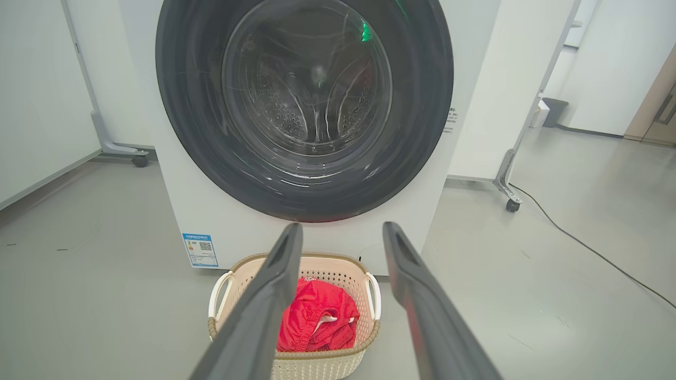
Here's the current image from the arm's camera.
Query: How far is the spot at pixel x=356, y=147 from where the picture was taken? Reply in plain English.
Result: Looks like 51.5 centimetres.
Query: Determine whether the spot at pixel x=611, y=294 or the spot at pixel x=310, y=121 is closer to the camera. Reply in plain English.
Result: The spot at pixel x=310, y=121, it seems.
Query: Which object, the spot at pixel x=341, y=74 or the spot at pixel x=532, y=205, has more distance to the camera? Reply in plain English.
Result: Farther: the spot at pixel x=532, y=205
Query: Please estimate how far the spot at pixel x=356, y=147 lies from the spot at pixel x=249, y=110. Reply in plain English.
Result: Around 21.6 centimetres.
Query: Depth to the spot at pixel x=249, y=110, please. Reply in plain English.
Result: Maybe 48.8 centimetres.
